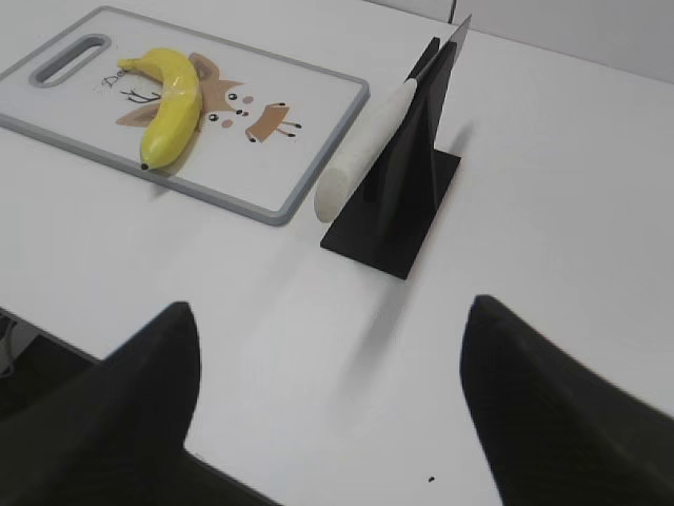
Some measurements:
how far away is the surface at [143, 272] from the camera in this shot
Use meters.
0.411m
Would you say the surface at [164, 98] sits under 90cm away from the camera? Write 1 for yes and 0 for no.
1
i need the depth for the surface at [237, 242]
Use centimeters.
43.2cm
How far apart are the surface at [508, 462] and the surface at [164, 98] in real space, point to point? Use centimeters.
47.4cm
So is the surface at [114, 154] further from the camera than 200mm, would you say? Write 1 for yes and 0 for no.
1
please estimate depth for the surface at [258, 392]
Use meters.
0.355m
